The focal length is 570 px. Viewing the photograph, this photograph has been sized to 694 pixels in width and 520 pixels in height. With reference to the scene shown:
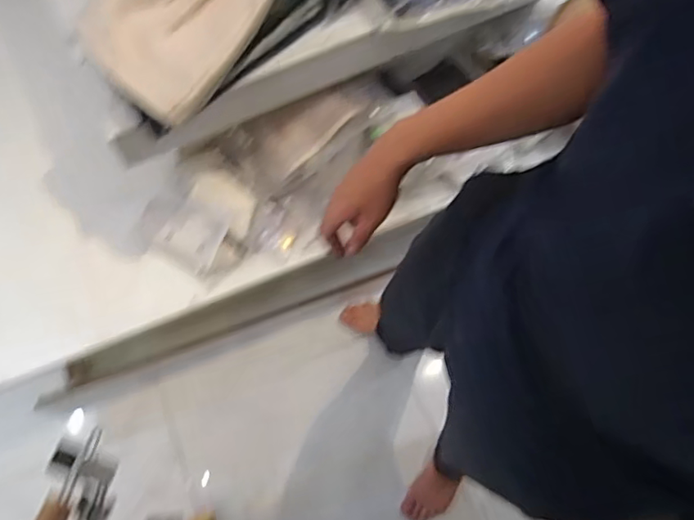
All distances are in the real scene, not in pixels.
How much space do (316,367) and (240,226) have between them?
439 millimetres

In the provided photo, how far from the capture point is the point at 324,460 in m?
1.365

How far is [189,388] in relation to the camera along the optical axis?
54.17 inches

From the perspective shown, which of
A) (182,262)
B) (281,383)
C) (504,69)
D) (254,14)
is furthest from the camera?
(281,383)

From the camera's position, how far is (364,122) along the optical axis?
122.3cm

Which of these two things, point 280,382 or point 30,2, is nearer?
point 280,382

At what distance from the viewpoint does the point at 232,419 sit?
4.532ft

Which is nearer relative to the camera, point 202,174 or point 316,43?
point 316,43

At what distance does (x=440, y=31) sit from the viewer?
1.190m

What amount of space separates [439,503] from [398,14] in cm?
105.7

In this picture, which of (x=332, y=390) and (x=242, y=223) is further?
(x=332, y=390)

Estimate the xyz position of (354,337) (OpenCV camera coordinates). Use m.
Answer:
(0.017, 0.202, 1.463)

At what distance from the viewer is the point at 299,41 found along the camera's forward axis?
1.104 metres

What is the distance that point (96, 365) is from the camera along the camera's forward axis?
1307 mm

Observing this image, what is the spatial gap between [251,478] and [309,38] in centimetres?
98.5

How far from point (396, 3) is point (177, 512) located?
1181 millimetres

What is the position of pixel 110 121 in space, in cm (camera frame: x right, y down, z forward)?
(-44.6, -25.8, 106.3)

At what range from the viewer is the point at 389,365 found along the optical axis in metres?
1.443

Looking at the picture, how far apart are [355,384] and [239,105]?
2.391 feet

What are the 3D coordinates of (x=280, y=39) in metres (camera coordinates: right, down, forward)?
(-0.127, -0.409, 1.084)

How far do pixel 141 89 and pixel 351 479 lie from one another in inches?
38.13

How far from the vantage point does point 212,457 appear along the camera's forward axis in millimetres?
1335

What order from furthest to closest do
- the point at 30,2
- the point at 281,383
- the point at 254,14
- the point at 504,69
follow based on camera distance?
the point at 30,2, the point at 281,383, the point at 254,14, the point at 504,69
